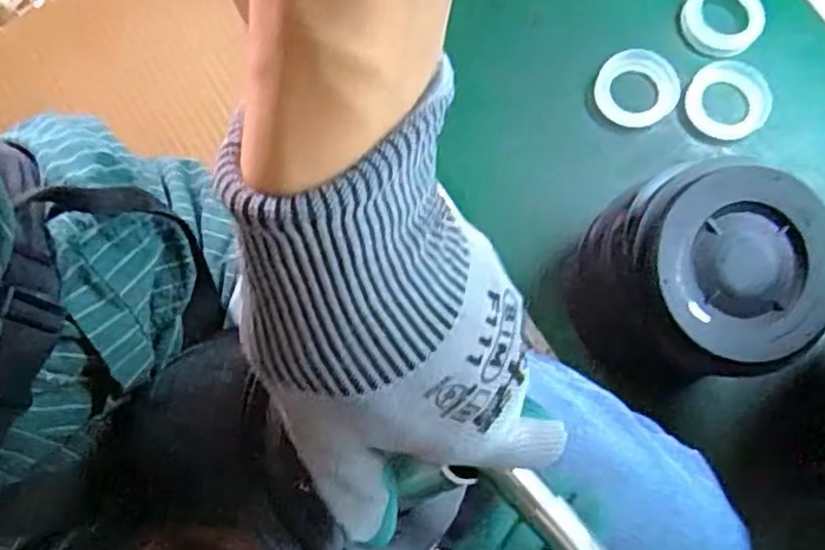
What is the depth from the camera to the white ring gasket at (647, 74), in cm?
53.6
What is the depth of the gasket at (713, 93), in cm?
53.7
